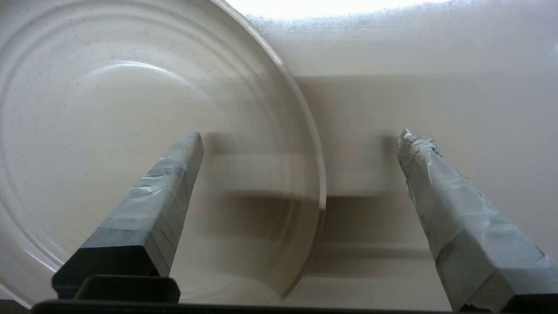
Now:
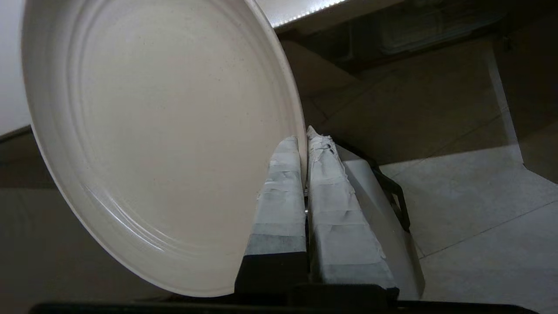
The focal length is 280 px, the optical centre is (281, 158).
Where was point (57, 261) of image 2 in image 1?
out of view
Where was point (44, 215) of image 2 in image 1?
out of view
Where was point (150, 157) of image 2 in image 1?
out of view
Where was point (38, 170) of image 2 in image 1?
out of view
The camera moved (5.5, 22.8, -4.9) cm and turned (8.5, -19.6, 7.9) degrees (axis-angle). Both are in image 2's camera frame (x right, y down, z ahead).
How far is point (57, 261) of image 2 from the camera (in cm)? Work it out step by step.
Same point in image 1: out of view, so can't triangulate
Depth: about 80.1 cm
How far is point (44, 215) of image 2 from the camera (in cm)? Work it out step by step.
Same point in image 1: out of view, so can't triangulate
Depth: about 79.2 cm
